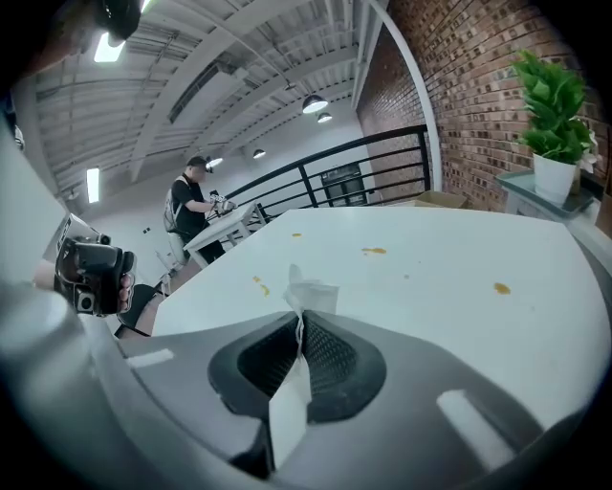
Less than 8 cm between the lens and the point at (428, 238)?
No.
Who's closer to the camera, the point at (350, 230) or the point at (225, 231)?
Closer: the point at (350, 230)
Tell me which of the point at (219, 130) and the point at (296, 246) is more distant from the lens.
Probably the point at (219, 130).
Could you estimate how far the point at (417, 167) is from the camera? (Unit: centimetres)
Estimated at 168 cm.
